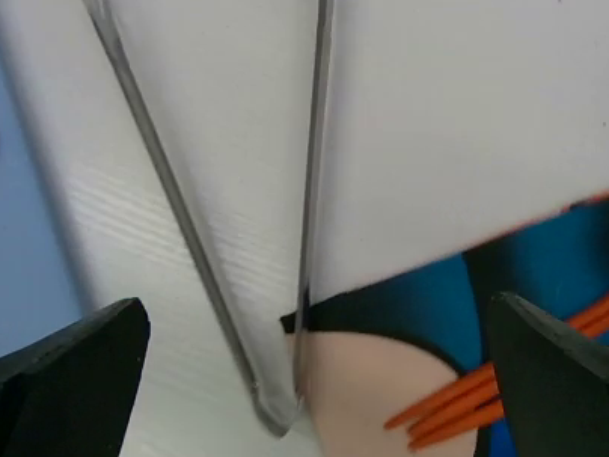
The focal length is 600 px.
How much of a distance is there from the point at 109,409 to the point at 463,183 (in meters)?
0.211

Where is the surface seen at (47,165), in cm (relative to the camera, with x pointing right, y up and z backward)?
(-13.1, 3.2, -31.1)

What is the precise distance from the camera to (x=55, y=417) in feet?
0.340

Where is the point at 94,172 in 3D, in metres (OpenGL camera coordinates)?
(-0.107, 0.028, -0.309)

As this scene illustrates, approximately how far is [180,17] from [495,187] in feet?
0.607

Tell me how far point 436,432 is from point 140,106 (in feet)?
0.711

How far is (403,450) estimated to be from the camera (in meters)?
0.273

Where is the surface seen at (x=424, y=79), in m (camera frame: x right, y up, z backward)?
(0.061, 0.075, -0.299)

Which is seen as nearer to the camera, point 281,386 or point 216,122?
point 281,386

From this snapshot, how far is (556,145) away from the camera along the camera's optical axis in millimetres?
287

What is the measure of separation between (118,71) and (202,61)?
44 millimetres

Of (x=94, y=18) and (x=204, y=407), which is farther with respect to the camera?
(x=94, y=18)

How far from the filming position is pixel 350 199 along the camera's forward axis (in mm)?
294

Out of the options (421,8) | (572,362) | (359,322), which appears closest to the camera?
(572,362)

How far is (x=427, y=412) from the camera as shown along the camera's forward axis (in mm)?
274

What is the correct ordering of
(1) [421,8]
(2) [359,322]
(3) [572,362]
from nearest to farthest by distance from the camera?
(3) [572,362] < (2) [359,322] < (1) [421,8]

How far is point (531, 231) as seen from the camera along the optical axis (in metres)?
0.278

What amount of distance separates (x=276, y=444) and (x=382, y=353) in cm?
6.6

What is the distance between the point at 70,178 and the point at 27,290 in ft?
0.194

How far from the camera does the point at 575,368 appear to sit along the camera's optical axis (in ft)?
0.304

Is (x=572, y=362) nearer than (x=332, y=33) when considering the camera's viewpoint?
Yes

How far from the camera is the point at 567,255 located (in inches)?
10.82

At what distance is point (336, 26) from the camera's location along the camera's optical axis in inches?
12.09
